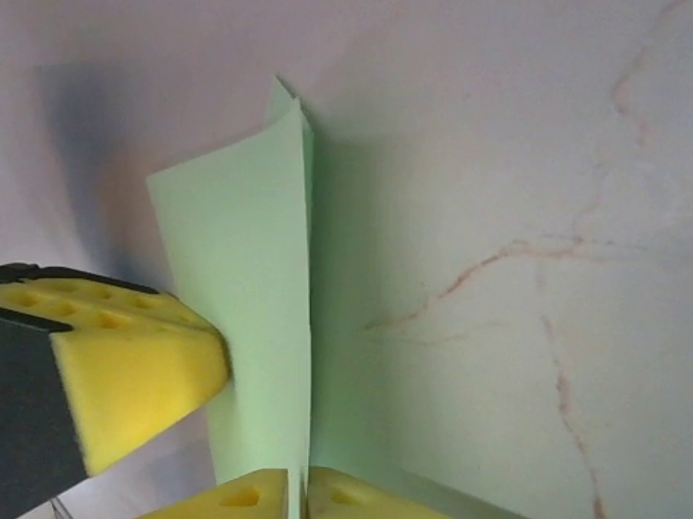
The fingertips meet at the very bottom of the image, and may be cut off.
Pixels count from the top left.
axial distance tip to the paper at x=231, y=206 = 5 centimetres
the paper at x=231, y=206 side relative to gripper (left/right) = left
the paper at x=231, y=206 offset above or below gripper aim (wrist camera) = up by 3 centimetres
